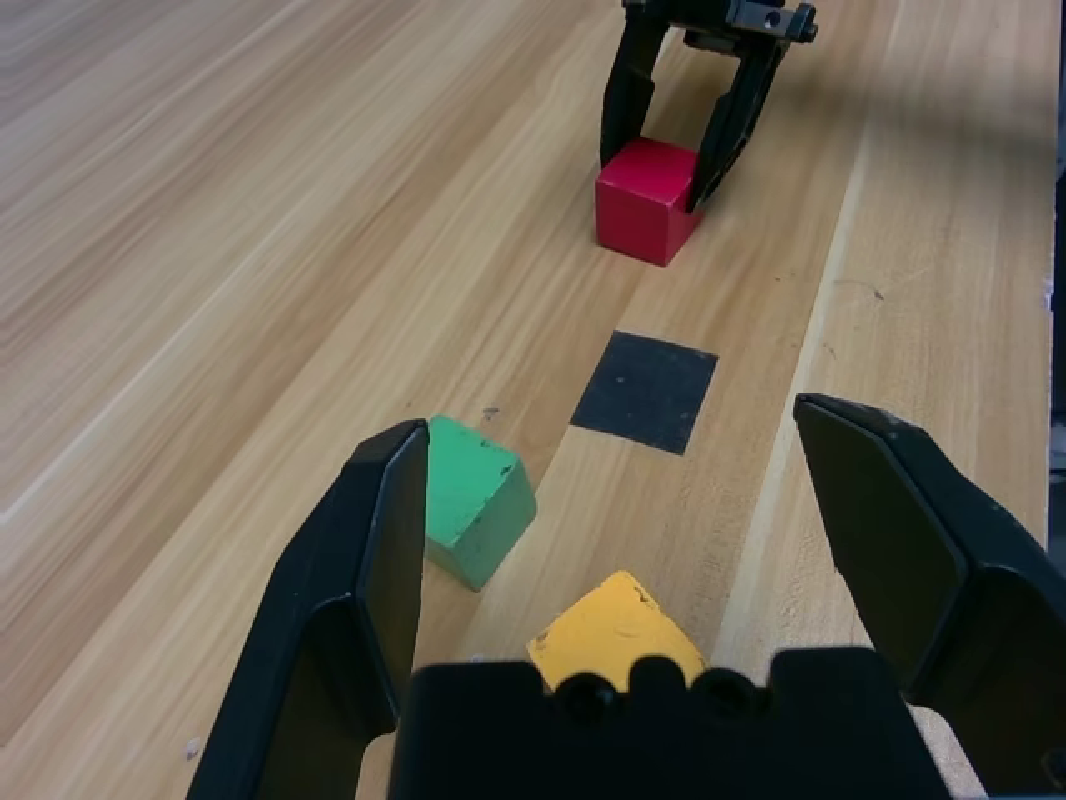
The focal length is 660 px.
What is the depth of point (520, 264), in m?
0.347
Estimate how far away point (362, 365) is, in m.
0.321
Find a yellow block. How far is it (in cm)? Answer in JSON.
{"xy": [617, 625], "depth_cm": 18.6}
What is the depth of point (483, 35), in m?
0.495
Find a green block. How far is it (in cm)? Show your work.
Pixel: (472, 497)
Edge pixels: (479, 590), (483, 436)
Size in the image = √((483 - 479)² + (590 - 436)²) = 154 px
Physical size ≈ 5.7 cm
Distance = focal length · physical size / size in the image = 660 · 5.7 / 154 = 24.4 cm
